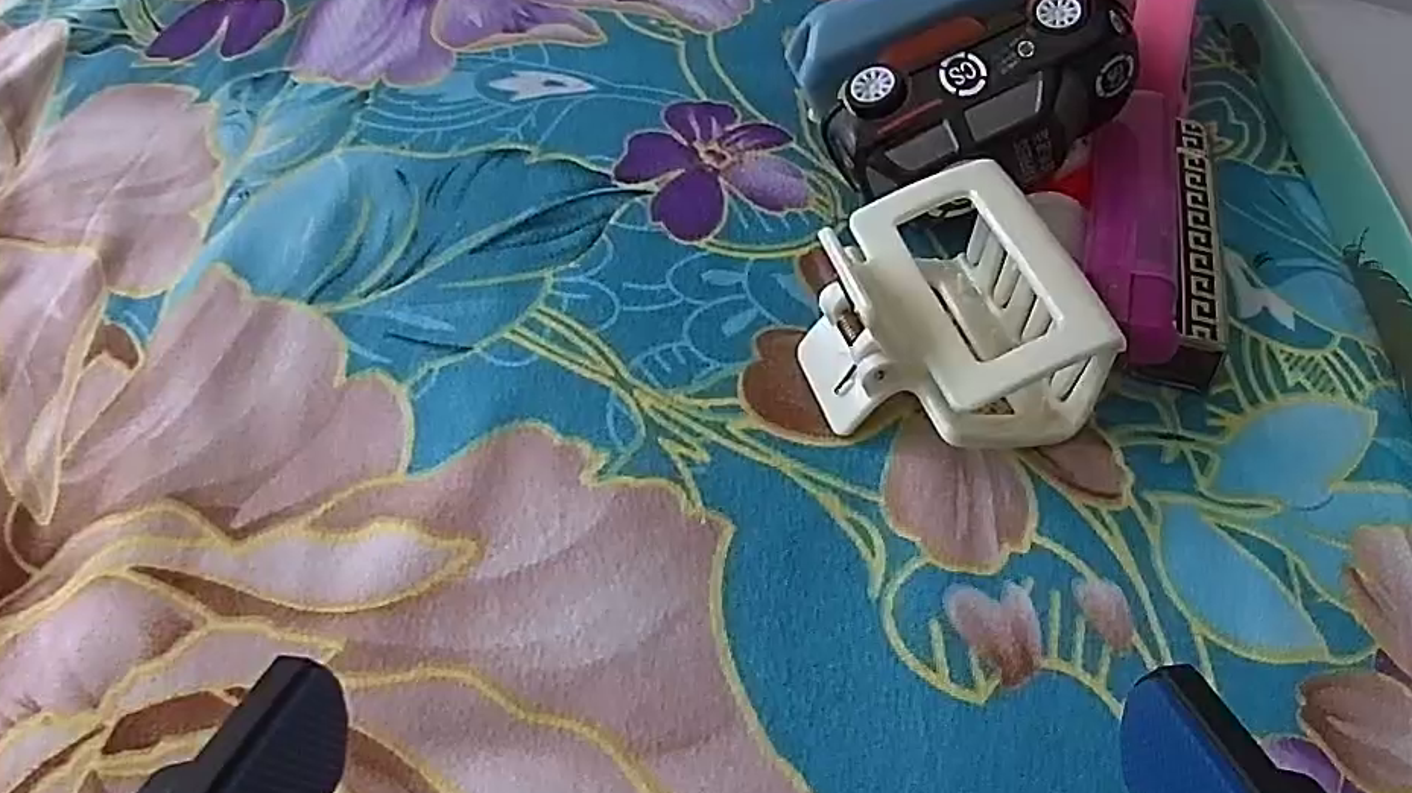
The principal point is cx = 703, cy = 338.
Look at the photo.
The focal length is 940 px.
**Question:** I need the 3D location of the white clip in the camera's coordinate frame (x right, y up, z forward). What is it in millimetres?
**Answer:** (53, 7, 151)

**Question:** how far is the toy car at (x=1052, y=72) from the camera along each axis (x right, y up, z forward)? give three numbers in millimetres.
**Answer:** (67, 66, 176)

